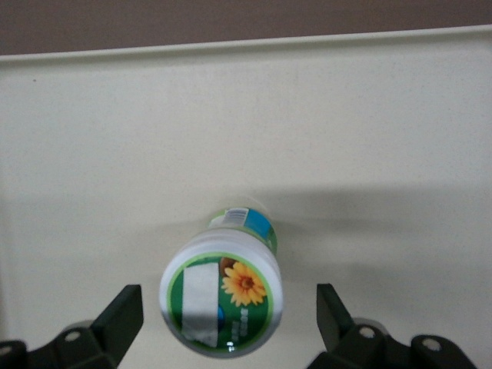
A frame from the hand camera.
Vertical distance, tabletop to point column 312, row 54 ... 0 centimeters
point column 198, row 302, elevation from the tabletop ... 8 centimeters
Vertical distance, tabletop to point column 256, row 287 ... 8 centimeters
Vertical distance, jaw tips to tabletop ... 6 centimeters
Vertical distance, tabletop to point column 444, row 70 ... 0 centimeters
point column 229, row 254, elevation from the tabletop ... 8 centimeters
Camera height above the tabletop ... 20 centimeters
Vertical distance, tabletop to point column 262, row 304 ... 8 centimeters
